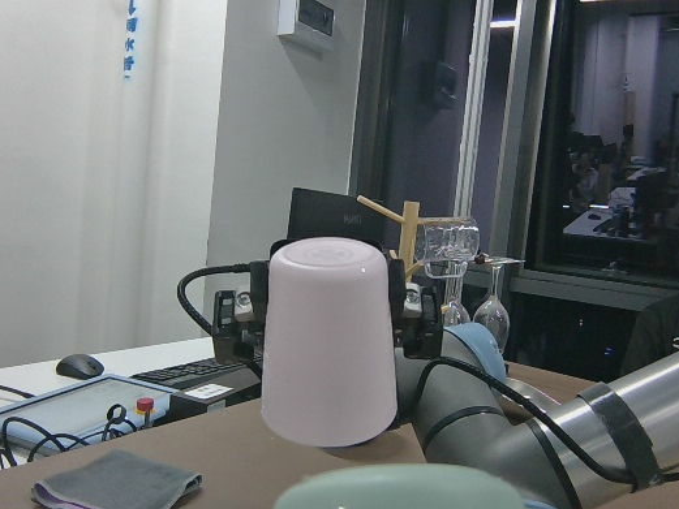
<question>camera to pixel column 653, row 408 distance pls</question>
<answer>1.4 feet</answer>
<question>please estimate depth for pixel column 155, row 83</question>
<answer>8.5 feet</answer>
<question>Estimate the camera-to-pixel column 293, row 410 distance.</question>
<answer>1.2 feet</answer>
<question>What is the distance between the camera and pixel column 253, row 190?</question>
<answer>8.7 feet</answer>
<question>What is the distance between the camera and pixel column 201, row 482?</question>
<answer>2.2 feet</answer>
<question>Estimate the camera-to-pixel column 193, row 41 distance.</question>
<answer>8.1 feet</answer>
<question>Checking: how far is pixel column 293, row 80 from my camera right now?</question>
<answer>9.1 feet</answer>
